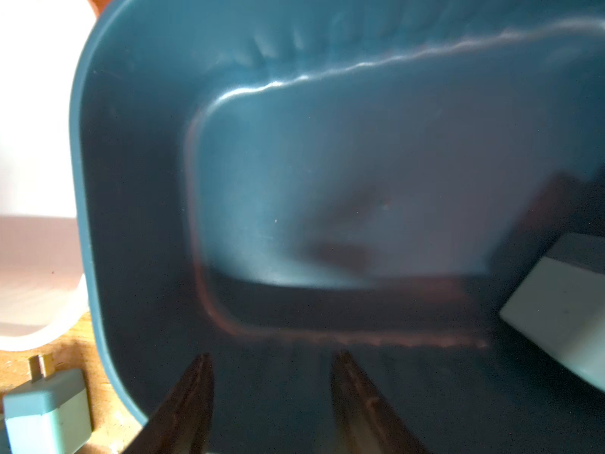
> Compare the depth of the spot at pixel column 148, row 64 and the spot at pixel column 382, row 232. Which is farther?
The spot at pixel column 382, row 232.
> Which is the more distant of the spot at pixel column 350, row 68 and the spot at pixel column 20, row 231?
The spot at pixel column 20, row 231.
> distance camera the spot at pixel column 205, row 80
12.4 cm.
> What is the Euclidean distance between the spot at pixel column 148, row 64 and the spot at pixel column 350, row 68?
9.9 cm.
